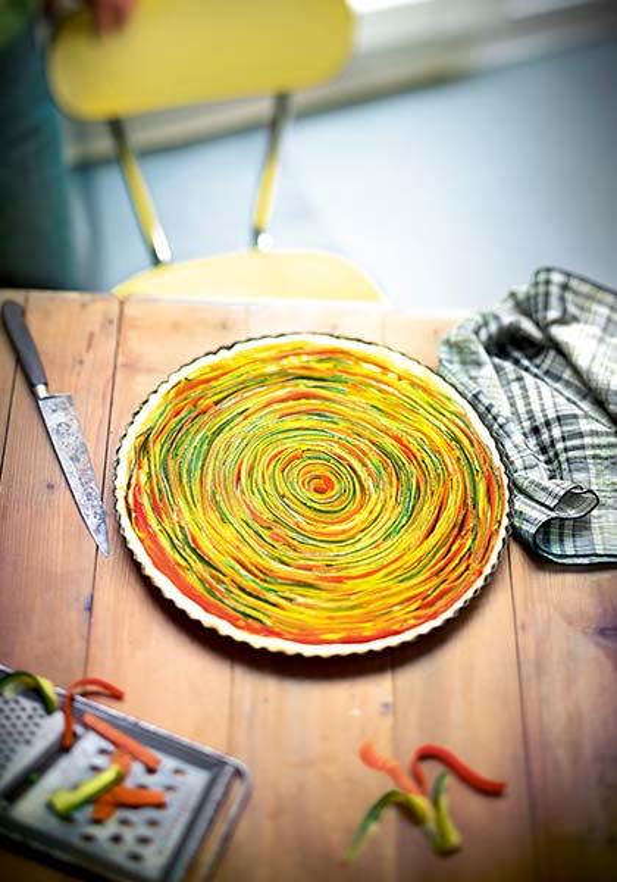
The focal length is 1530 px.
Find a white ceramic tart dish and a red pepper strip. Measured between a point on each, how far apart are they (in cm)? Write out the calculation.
White ceramic tart dish: pixel (312, 496), depth ≈ 107.7 cm
Red pepper strip: pixel (456, 768), depth ≈ 98.0 cm
Offset across the image ≈ 19.4 cm
Depth offset = 107.7 - 98.0 = 9.7 cm
Total distance = √(offset across the image² + depth offset²) = √(19.4² + 9.7²) = 21.7 cm
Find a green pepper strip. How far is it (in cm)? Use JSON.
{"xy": [376, 810], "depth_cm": 96.1}
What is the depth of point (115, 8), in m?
1.40
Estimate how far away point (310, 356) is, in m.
1.15
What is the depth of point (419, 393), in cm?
113.5
